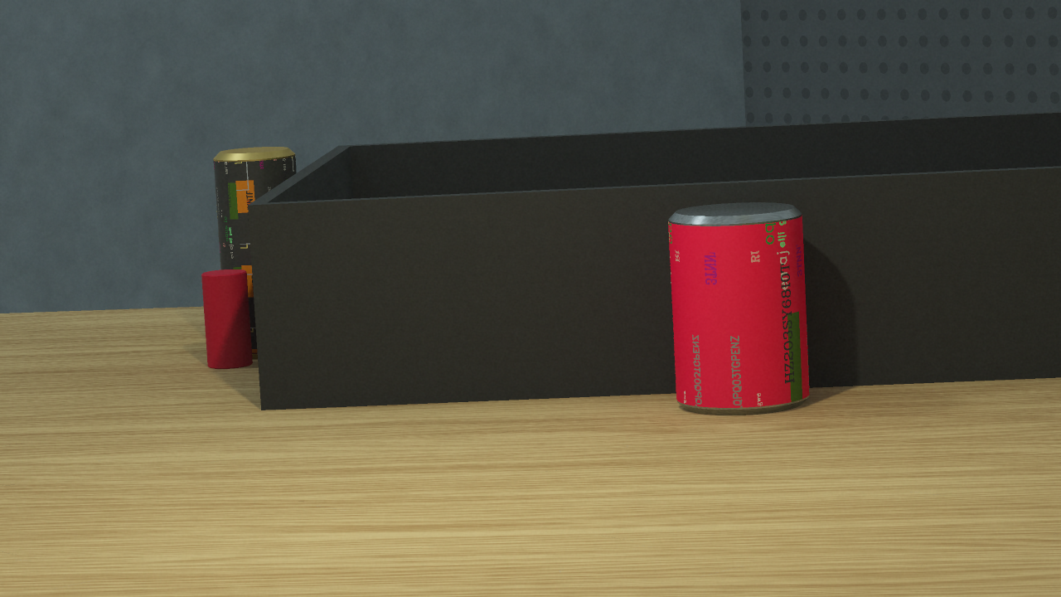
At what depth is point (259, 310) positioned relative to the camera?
171.9cm

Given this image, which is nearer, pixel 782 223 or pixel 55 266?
pixel 782 223

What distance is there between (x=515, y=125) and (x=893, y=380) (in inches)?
167.71

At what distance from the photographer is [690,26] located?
245.88 inches

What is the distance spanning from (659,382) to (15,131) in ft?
11.810

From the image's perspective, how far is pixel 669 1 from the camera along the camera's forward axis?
6198 millimetres

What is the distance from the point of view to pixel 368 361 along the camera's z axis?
1.719m

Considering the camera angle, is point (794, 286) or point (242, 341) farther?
point (242, 341)

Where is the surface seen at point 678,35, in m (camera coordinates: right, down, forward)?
(0.310, -0.551, 6.223)

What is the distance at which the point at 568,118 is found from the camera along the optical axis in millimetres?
6028

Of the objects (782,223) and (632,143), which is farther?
(632,143)

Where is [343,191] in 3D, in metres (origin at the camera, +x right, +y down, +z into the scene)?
(-0.129, -0.074, 2.050)

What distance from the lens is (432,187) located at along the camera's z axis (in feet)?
6.876

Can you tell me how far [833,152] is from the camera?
2.074m

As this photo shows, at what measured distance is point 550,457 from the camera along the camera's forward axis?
1535mm

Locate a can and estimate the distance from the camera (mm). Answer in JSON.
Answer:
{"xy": [738, 308], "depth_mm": 1614}

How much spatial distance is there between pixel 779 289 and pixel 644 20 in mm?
4572

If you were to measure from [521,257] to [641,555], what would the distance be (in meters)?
0.433
